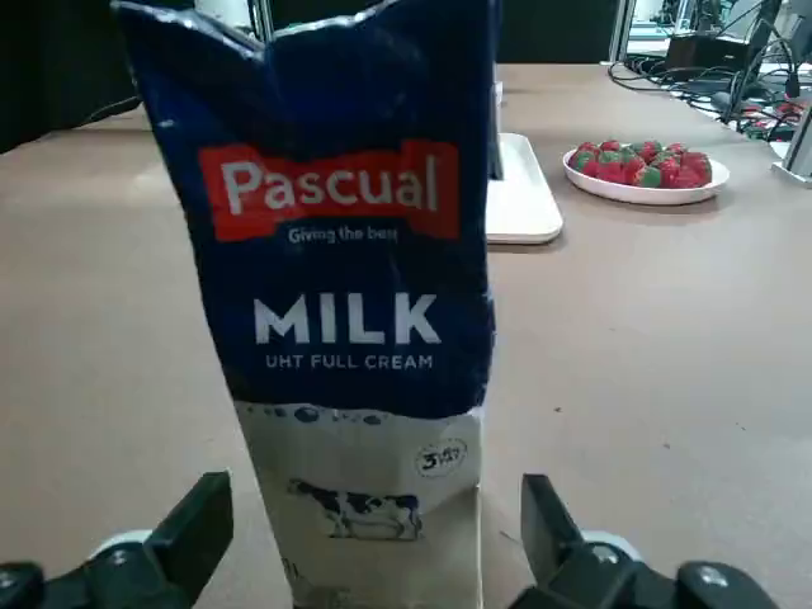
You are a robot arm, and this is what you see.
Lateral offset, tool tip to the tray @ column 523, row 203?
131 mm to the right
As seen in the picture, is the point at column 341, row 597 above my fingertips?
no
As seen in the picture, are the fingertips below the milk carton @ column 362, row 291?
yes
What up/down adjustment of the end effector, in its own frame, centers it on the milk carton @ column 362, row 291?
63 mm up
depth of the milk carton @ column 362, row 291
106 mm
